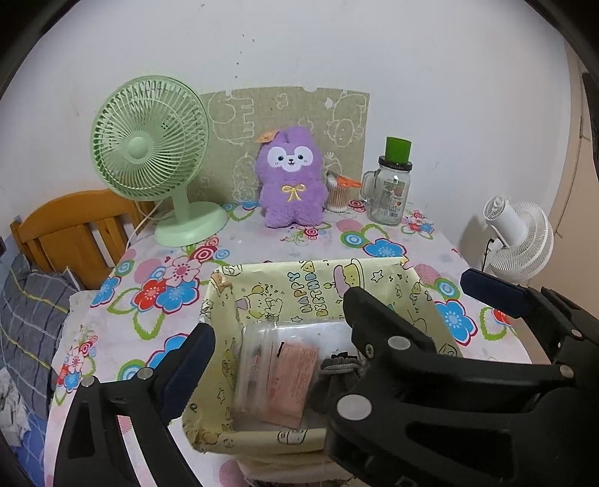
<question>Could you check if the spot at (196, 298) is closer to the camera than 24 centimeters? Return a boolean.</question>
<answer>False</answer>
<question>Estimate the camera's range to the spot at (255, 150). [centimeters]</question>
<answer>Close to 49.1 centimeters.</answer>
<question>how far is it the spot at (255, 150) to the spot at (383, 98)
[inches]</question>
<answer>Somewhere around 13.4 inches.</answer>
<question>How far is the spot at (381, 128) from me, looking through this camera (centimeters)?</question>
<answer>Looks like 47.7 centimeters.</answer>
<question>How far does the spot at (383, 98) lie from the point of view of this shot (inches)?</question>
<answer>The spot at (383, 98) sits about 16.8 inches away.</answer>
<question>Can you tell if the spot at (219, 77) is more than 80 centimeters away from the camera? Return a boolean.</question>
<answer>False</answer>
